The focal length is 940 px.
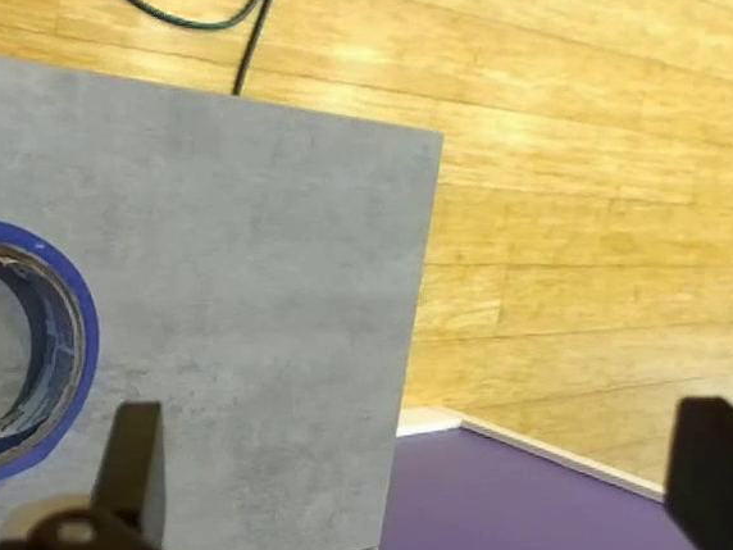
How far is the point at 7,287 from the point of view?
0.34 meters

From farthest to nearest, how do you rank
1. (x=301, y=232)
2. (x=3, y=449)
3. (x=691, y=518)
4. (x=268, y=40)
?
(x=268, y=40) > (x=301, y=232) > (x=3, y=449) > (x=691, y=518)

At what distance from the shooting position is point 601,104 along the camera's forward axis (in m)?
1.94

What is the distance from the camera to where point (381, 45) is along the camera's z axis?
1.50 meters

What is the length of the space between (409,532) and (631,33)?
1.13m

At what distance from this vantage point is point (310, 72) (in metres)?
1.42

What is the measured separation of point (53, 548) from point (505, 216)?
5.671 ft

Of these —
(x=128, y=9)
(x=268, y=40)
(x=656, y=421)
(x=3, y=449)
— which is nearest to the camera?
(x=3, y=449)

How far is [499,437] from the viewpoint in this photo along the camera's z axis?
1778 mm

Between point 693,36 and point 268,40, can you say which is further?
point 693,36

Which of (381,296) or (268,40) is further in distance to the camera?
(268,40)

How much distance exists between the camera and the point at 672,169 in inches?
85.17

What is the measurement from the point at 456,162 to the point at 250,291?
1296 mm

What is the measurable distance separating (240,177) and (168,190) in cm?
3.6

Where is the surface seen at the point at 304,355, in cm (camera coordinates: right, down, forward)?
(-3.0, 3.9, 44.7)

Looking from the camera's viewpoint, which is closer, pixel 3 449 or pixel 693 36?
pixel 3 449

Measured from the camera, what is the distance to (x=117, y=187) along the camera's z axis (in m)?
0.36

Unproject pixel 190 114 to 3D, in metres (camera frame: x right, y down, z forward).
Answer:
(-0.071, -0.065, 0.378)

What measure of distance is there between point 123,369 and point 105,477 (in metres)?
0.26

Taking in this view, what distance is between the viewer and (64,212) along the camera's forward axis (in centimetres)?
34.7

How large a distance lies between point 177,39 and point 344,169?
35.05 inches

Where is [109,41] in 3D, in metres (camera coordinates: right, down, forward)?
(-0.329, -0.299, 1.190)

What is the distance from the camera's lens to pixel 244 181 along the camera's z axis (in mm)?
404
